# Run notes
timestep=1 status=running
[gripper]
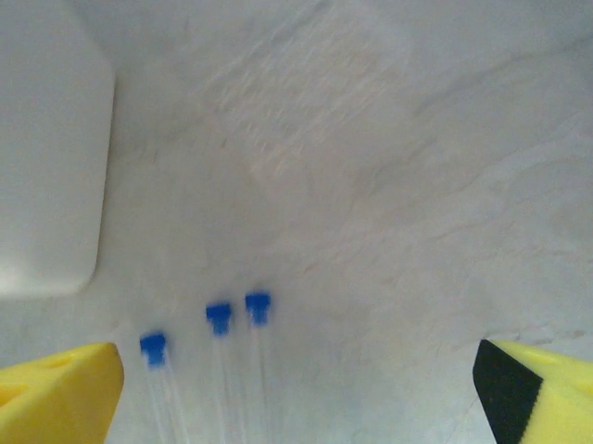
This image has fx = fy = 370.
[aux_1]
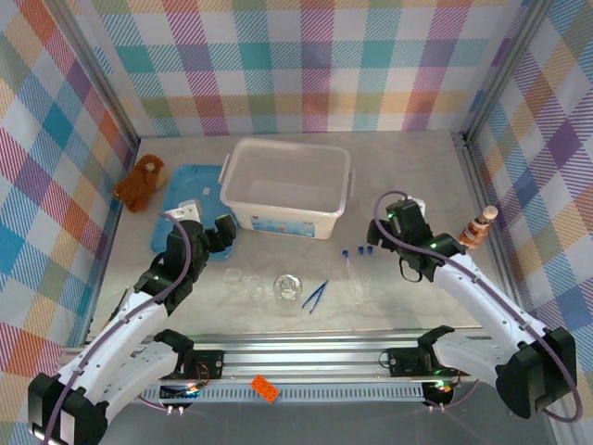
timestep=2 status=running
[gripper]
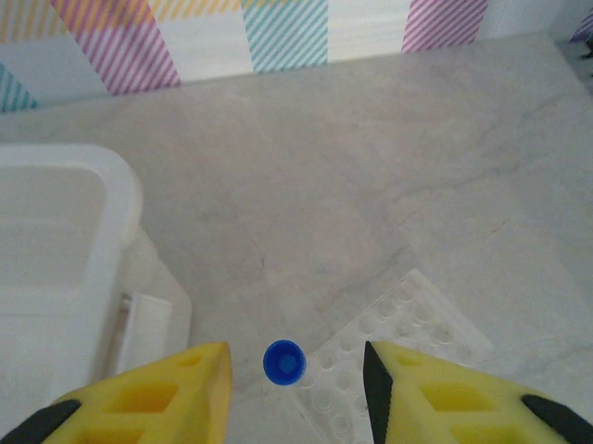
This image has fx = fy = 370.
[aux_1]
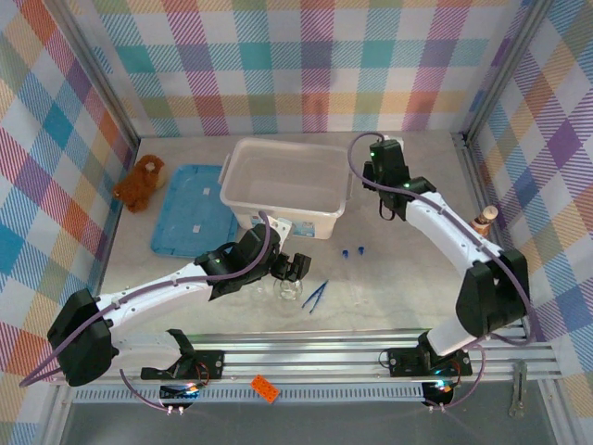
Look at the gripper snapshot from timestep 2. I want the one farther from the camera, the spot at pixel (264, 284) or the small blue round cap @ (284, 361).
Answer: the spot at pixel (264, 284)
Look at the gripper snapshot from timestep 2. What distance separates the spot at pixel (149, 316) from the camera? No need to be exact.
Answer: 138 mm
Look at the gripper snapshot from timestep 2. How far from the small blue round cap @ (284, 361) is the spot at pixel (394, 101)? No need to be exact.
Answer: 342 mm
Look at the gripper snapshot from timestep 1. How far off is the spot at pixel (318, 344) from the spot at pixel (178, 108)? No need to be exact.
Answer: 204 mm
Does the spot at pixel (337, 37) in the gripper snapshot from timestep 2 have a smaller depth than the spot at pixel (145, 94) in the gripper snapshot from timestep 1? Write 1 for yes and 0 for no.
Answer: 0
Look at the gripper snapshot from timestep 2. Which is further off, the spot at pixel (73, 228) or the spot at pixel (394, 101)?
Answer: the spot at pixel (394, 101)
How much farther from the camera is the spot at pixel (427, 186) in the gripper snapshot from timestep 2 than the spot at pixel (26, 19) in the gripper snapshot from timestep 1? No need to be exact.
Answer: 150 mm
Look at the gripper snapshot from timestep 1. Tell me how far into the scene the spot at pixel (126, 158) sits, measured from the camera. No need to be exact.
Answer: 278 mm
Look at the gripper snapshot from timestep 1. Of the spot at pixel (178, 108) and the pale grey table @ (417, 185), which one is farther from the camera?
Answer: the spot at pixel (178, 108)
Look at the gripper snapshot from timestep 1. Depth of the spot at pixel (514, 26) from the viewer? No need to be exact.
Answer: 261 mm
